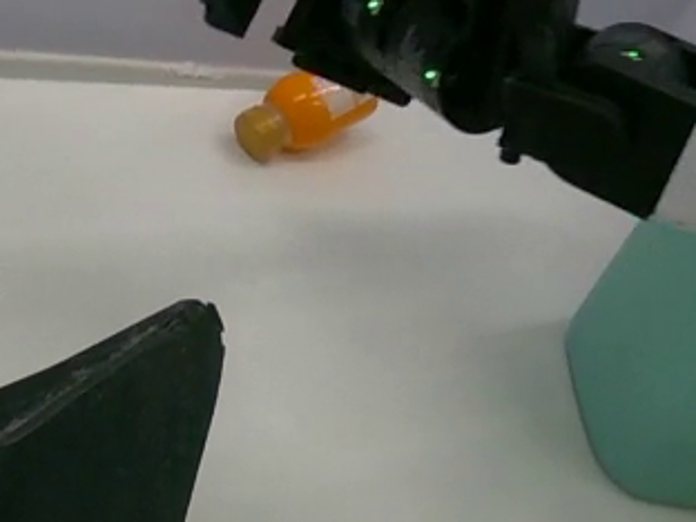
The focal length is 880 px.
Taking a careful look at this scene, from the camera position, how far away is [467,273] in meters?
0.726

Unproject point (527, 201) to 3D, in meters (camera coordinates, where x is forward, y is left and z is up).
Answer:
(0.823, -0.172, 0.057)

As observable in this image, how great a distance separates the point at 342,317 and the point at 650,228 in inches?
9.17

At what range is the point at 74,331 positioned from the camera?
22.30 inches

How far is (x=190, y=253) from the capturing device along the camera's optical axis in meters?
0.638

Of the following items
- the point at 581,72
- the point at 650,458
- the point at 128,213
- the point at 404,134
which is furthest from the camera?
the point at 404,134

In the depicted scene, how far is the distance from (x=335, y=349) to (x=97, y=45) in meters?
0.335

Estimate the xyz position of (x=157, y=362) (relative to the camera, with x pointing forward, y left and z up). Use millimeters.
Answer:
(128, 26, -14)

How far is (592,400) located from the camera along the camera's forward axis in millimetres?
645

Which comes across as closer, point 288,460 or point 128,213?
point 288,460

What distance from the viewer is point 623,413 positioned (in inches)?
23.93

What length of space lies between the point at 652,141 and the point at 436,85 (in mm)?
93

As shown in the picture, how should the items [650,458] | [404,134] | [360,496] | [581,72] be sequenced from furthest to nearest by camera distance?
[404,134] → [650,458] → [360,496] → [581,72]

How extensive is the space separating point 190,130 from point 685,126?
0.483 m

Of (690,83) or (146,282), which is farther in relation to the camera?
(146,282)

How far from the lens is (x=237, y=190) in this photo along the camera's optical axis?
69.7 centimetres

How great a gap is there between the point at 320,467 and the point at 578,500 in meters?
0.190

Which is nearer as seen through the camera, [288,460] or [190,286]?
[288,460]

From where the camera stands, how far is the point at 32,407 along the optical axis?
0.102 metres

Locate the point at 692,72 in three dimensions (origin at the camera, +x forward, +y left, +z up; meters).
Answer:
(0.348, -0.145, 0.080)

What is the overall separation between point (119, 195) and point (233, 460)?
0.219 metres

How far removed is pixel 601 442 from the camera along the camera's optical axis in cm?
63.0

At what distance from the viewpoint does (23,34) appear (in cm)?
72.2
